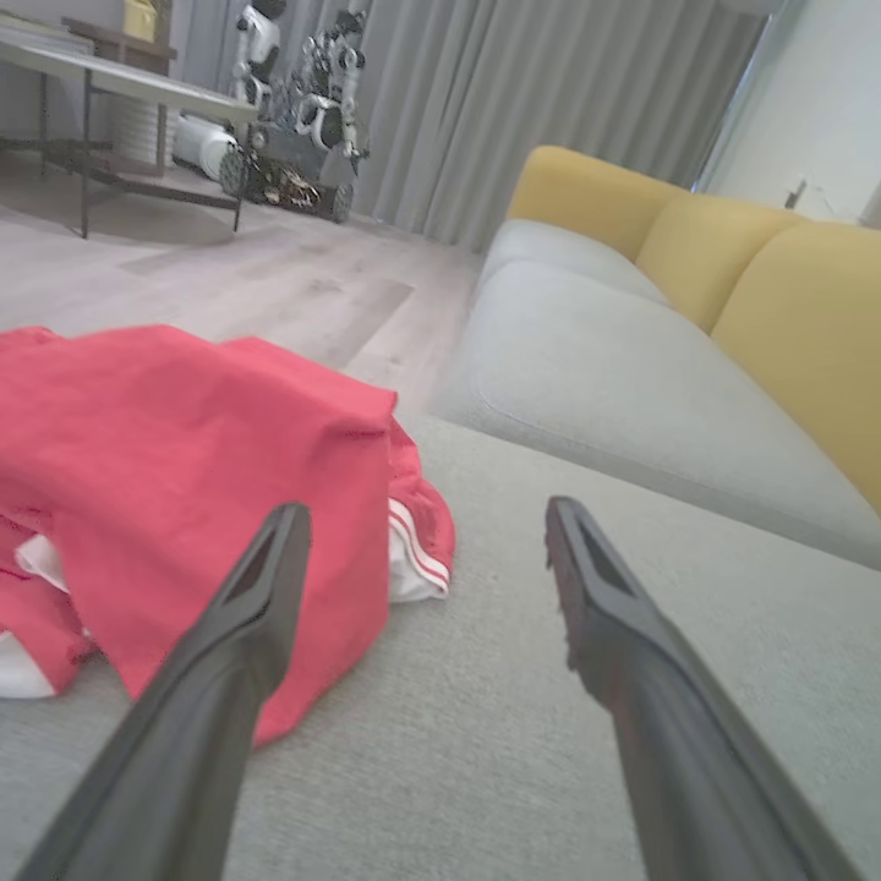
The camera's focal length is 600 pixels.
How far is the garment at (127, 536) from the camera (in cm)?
22.8
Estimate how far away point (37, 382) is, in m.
0.226
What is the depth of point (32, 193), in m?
2.010
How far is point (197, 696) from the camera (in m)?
0.066
